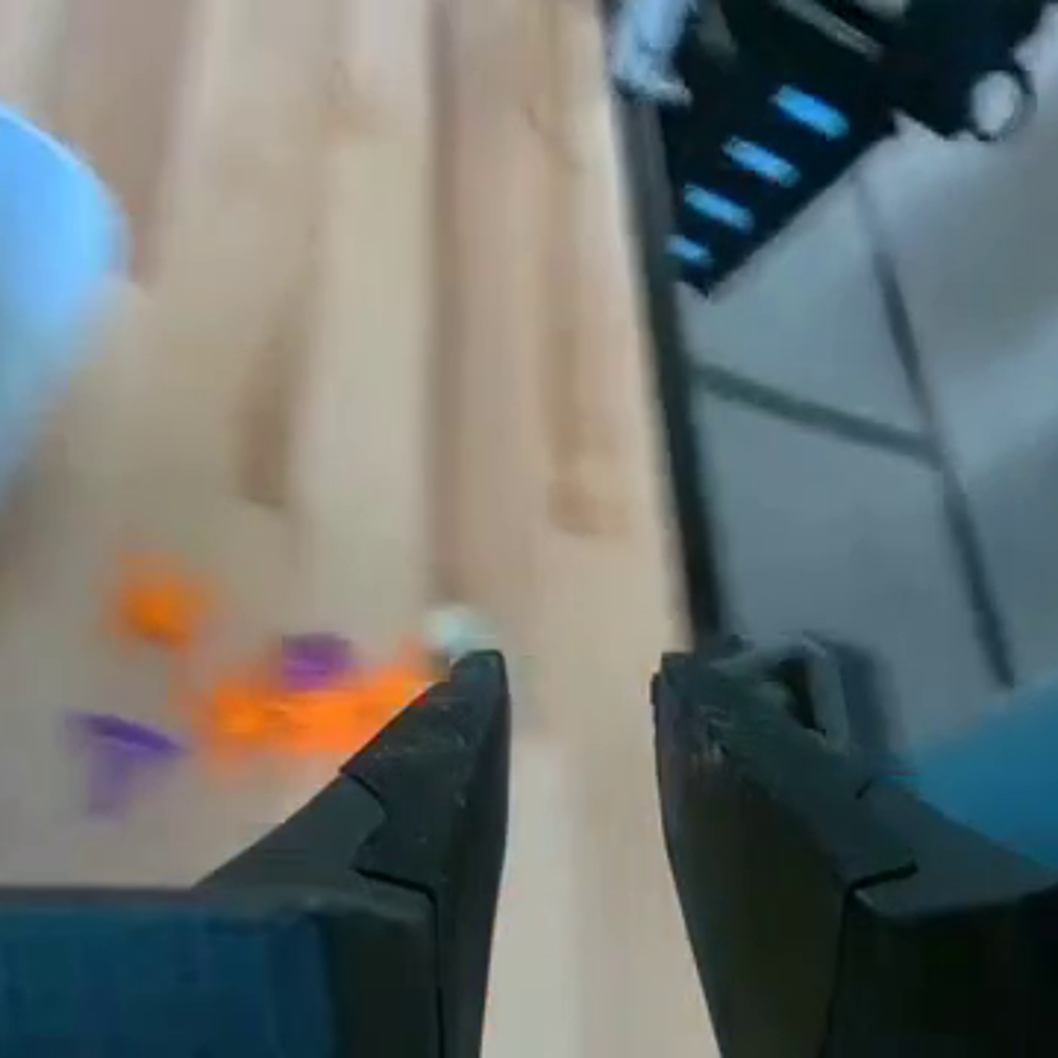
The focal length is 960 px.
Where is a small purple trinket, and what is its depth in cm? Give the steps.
Pixel: (127, 747)
Opposite edges: (89, 766), (184, 747)
Apparent size = √((184 − 89)² + (766 − 747)²) = 97 px
Real size ≈ 2.1 cm
Distance = focal length × real size ÷ apparent size = 960 × 2.1 ÷ 97 = 20.8 cm
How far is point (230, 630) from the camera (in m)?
0.24
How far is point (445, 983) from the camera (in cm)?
6.2
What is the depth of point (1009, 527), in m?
2.03
